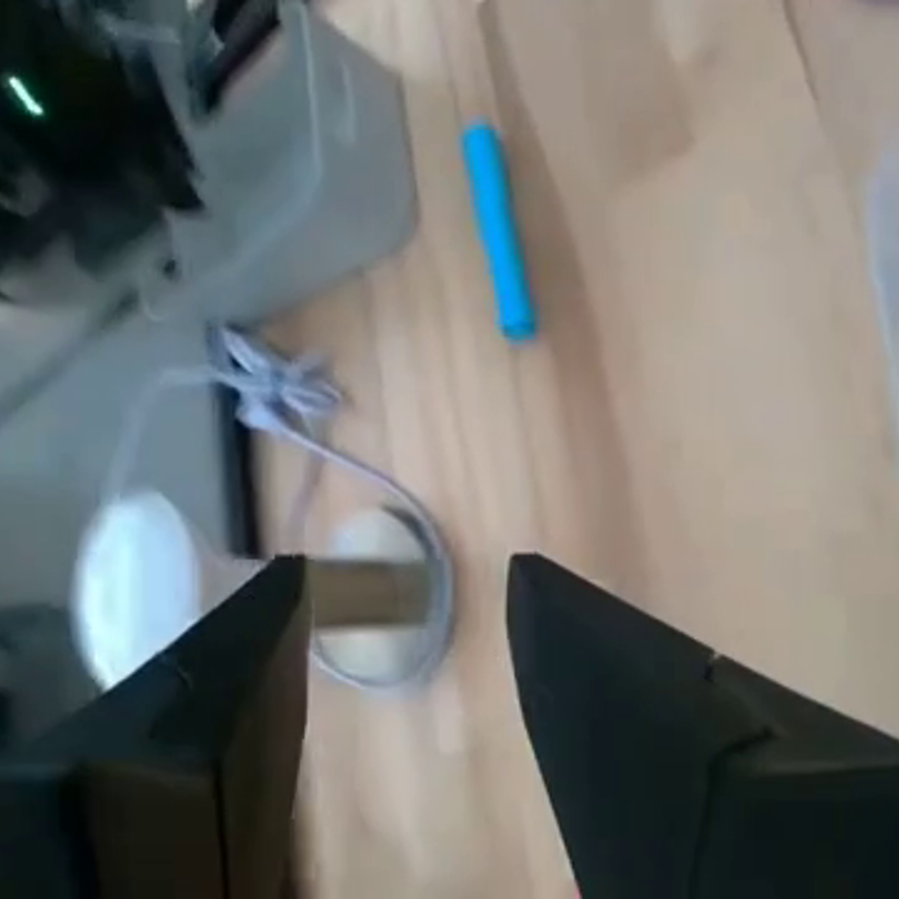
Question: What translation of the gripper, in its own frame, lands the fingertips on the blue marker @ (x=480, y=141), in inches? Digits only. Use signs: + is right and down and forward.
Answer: [+2.4, -2.6, +14.2]

